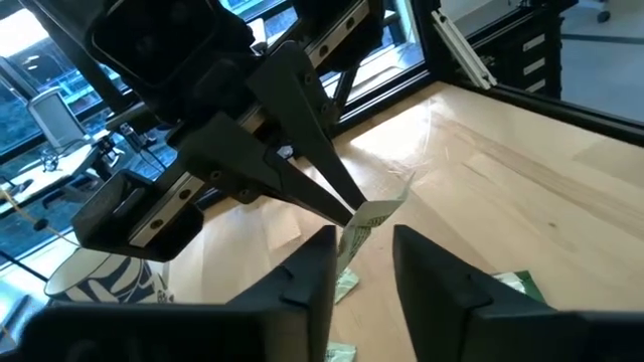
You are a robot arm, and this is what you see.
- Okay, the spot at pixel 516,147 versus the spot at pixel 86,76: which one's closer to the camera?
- The spot at pixel 516,147.
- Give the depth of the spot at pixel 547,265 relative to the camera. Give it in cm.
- 25.4 cm.
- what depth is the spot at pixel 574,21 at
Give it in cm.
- 219.4 cm.
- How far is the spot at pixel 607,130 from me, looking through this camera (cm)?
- 33.4 cm.
